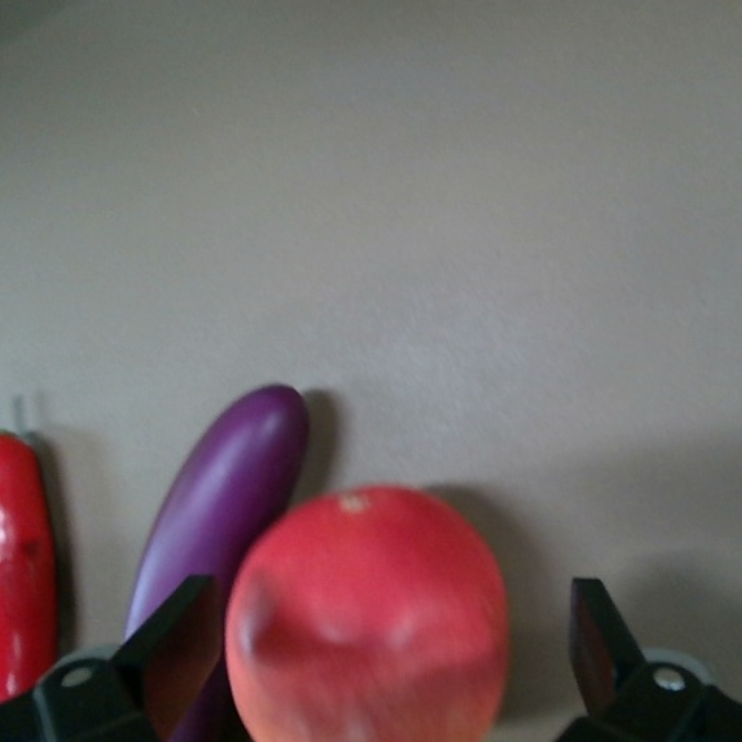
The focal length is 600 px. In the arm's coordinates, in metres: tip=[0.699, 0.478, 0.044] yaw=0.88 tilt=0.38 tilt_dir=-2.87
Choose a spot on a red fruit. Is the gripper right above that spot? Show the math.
Red fruit: pixel (368, 614)
Spot straight below the gripper: (400, 591)
Error right in the image ≈ 0.001 m
Error up in the image ≈ 0.001 m
Image right, in the arm's axes = (cos(yaw), sin(yaw)) = (cos(0.88), sin(0.88)) = (0.637, 0.771)
Image up, in the arm's axes = (-sin(yaw), cos(yaw)) = (-0.771, 0.637)
Move = error right × image right + error up × image up = 0.001 × (0.637, 0.771) + 0.001 × (-0.771, 0.637) = (0.000, 0.001) m
New position = tip + move = (0.699, 0.478) + (0.000, 0.001) = (0.699, 0.479) m
Length of the move = √(0.000² + 0.001²) = 0.001 m
Lined up (within 0.02 m)? 0.001 < 0.02, so yes
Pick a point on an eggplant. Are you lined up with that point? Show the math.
Eggplant: pixel (235, 483)
Spot straight below the gripper: (400, 591)
Error right in the image ≈ -0.060 m
Error up in the image ≈ 0.027 m
Image right, in the arm's axes = (cos(yaw), sin(yaw)) = (cos(0.88), sin(0.88)) = (0.637, 0.771)
Image up, in the arm's axes = (-sin(yaw), cos(yaw)) = (-0.771, 0.637)
Move = error right × image right + error up × image up = -0.060 × (0.637, 0.771) + 0.027 × (-0.771, 0.637) = (-0.059, -0.029) m
New position = tip + move = (0.699, 0.478) + (-0.059, -0.029) = (0.640, 0.449) m
Length of the move = √((-0.059)² + (-0.029)²) = 0.066 m
Lined up (within 0.02 m)? 0.066 ≥ 0.02, so no
